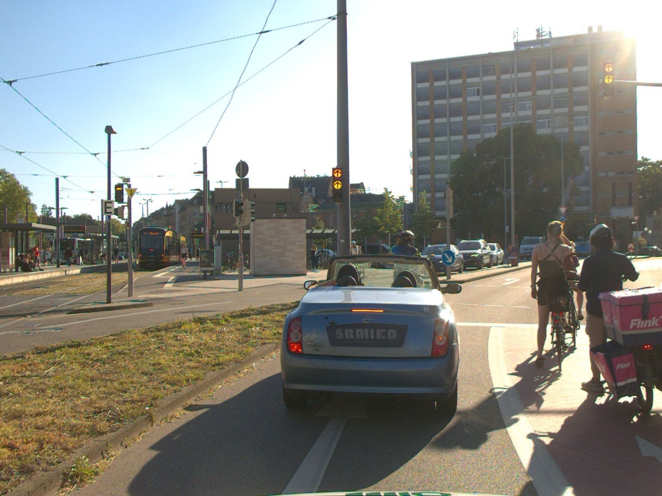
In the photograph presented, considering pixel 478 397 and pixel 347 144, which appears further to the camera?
pixel 347 144

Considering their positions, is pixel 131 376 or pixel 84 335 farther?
pixel 84 335

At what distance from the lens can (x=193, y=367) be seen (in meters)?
7.78

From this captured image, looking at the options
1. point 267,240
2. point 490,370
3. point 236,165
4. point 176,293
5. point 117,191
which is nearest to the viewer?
point 490,370

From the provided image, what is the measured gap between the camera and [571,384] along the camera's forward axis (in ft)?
24.4

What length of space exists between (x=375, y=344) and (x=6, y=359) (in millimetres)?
5315

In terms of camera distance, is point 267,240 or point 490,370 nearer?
point 490,370

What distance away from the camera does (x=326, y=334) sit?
582 cm

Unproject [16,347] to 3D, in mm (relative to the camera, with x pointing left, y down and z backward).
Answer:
(4952, 1497, -10810)

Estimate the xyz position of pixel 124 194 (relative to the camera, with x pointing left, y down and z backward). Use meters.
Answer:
(6.65, -1.66, -21.91)

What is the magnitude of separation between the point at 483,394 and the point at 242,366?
2.92 metres

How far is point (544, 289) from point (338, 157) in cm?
874

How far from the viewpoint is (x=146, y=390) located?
652cm

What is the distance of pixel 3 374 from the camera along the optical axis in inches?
297

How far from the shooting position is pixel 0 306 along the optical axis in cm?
2032

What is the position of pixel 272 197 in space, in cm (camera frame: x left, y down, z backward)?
(629, -522, -7255)

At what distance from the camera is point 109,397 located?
6302 millimetres

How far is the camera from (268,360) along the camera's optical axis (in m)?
8.94

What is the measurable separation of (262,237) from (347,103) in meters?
18.7

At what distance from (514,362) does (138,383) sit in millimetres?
4798

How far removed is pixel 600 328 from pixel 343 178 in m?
9.85

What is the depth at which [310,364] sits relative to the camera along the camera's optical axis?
18.9ft

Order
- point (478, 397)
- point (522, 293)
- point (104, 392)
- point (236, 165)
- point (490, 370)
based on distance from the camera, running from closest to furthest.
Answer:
1. point (104, 392)
2. point (478, 397)
3. point (490, 370)
4. point (522, 293)
5. point (236, 165)
